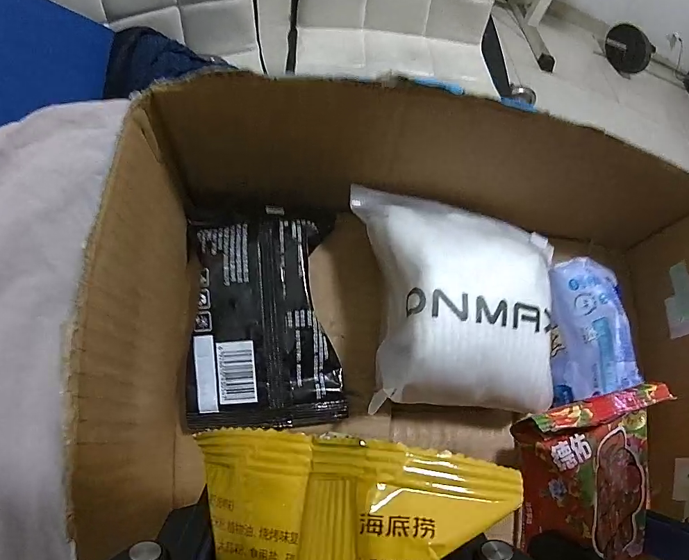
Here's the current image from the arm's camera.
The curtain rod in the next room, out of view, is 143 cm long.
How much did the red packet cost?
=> I can't tell what the red packet cost from the photo.
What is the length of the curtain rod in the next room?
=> The curtain rod in the next room is 143 cm long.
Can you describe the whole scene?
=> An open cardboard box holds several packets, including a black one, a white bag with dark lettering, a pale blue one and a red one. A yellow packet with Chinese writing is at the front, close to the camera. Behind the box are pale padded furniture, a light floor and what looks like a barbell.
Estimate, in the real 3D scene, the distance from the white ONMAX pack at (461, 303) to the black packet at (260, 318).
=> approx. 9.7cm
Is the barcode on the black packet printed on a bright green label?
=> No, the barcode on the black packet is on a white background.
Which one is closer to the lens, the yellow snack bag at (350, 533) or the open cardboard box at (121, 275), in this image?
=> the yellow snack bag
